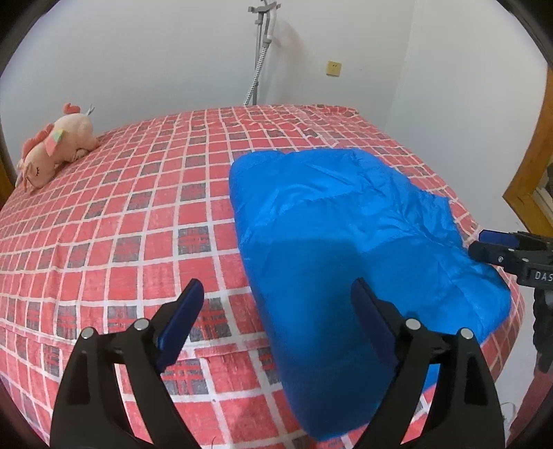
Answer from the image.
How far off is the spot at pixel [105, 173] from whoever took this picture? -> Around 33.9cm.
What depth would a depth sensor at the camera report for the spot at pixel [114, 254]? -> Around 21.5cm.
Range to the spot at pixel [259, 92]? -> Looks like 97.4cm.
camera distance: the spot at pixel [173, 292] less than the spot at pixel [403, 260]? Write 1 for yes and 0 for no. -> 0
